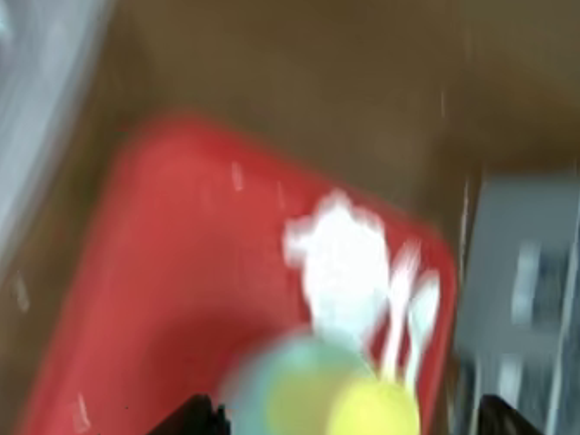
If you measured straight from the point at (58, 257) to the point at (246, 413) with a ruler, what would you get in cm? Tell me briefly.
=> Looks like 14.6cm.
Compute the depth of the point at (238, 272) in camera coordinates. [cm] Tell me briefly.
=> Looks like 37.9cm.
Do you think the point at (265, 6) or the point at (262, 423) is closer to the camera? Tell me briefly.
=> The point at (262, 423) is closer to the camera.
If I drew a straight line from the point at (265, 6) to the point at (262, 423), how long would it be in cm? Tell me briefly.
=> Best guess: 28.2cm.
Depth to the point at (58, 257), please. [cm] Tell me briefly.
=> The depth is 32.4cm.
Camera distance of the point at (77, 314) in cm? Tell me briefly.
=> Maybe 32.7cm.
